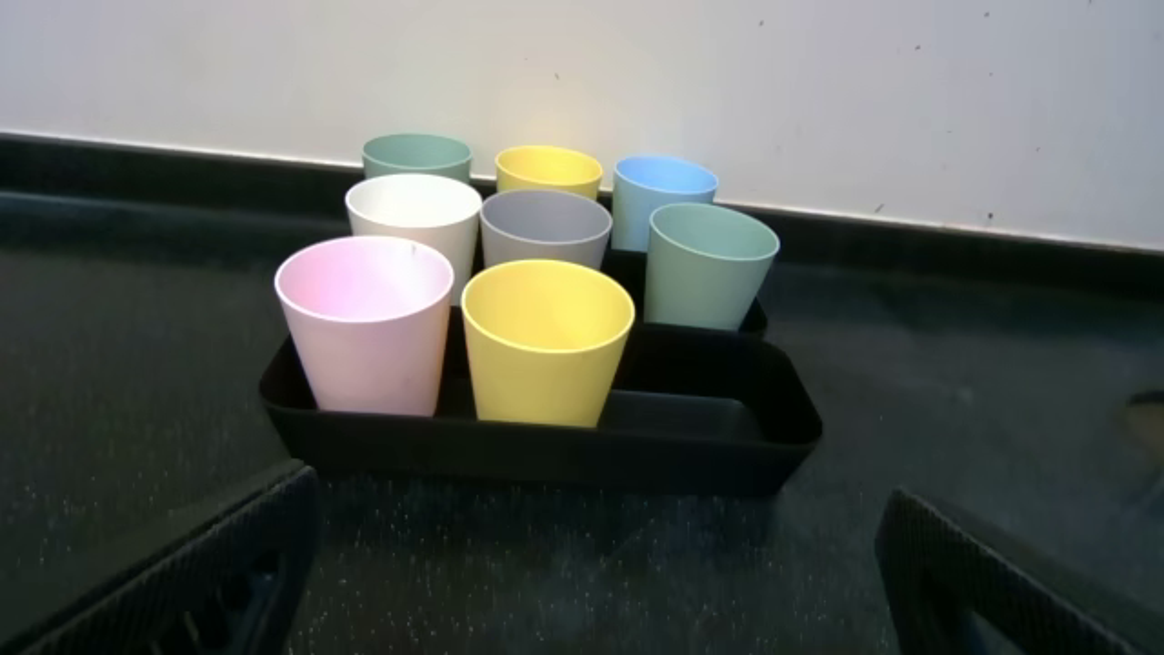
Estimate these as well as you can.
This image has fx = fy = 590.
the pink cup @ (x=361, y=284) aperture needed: 6.5 cm
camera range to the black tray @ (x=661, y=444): 25.6 cm
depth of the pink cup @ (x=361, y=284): 28.3 cm
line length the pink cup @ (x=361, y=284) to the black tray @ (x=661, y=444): 16.0 cm
